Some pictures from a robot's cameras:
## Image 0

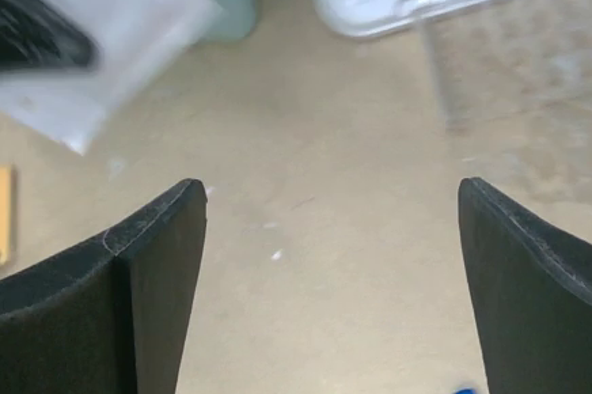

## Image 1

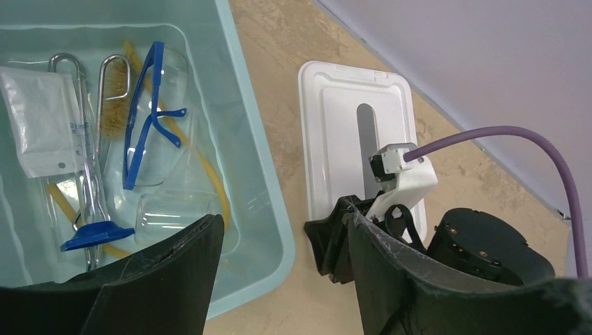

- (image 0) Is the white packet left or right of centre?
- left
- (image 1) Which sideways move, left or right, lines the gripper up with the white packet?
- left
